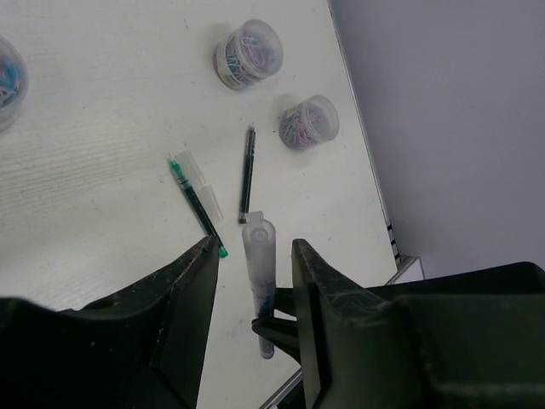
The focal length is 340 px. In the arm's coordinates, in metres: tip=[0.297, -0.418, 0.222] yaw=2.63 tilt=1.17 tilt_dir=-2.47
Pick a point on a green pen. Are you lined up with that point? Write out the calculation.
Green pen: pixel (190, 193)
Going straight down, the gripper lands at: (111, 249)
Offset right in the picture ≈ 0.071 m
Offset up in the picture ≈ 0.057 m
Picture right, in the arm's axes = (cos(yaw), sin(yaw)) = (cos(2.63), sin(2.63)) = (-0.872, 0.490)
Picture up, in the arm's axes = (-sin(yaw), cos(yaw)) = (-0.490, -0.872)
Move = offset right × picture right + offset up × picture up = 0.071 × (-0.872, 0.490) + 0.057 × (-0.490, -0.872) = (-0.090, -0.015) m
New position = tip + move = (0.297, -0.418) + (-0.090, -0.015) = (0.207, -0.433) m
Distance to move = √((-0.090)² + (-0.015)²) = 0.091 m
Lined up (within 0.02 m)? 0.091 ≥ 0.02, so no
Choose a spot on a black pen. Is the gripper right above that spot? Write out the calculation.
Black pen: pixel (250, 135)
Going straight down, the gripper lands at: (111, 249)
Offset right in the picture ≈ 0.145 m
Offset up in the picture ≈ 0.135 m
Picture right, in the arm's axes = (cos(yaw), sin(yaw)) = (cos(2.63), sin(2.63)) = (-0.872, 0.490)
Picture up, in the arm's axes = (-sin(yaw), cos(yaw)) = (-0.490, -0.872)
Move = offset right × picture right + offset up × picture up = 0.145 × (-0.872, 0.490) + 0.135 × (-0.490, -0.872) = (-0.193, -0.047) m
New position = tip + move = (0.297, -0.418) + (-0.193, -0.047) = (0.104, -0.465) m
Distance to move = √((-0.193)² + (-0.047)²) = 0.199 m
Lined up (within 0.02 m)? 0.199 ≥ 0.02, so no
